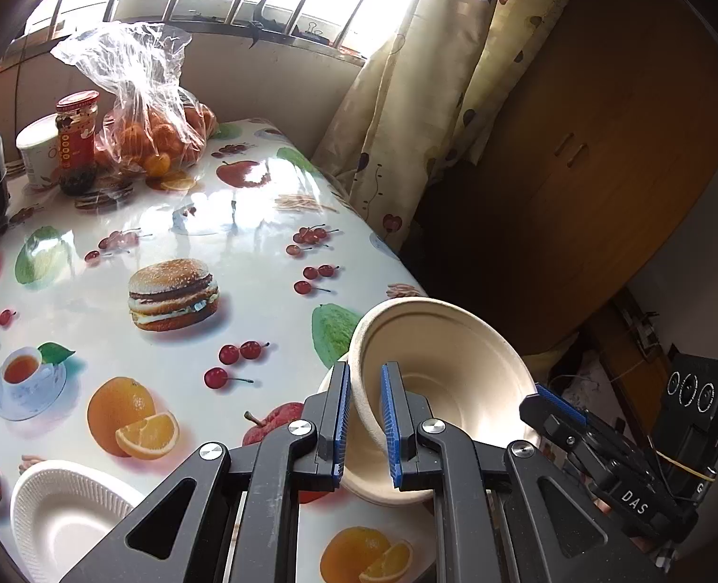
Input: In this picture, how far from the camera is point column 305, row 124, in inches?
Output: 26.3in
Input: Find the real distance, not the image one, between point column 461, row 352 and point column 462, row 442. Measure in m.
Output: 0.131m
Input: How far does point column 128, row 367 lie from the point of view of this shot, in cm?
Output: 17.6cm
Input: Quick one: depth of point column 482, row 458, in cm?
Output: 6.9cm
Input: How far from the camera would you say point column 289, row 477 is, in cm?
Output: 6.1cm
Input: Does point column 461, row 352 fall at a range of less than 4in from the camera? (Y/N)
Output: N
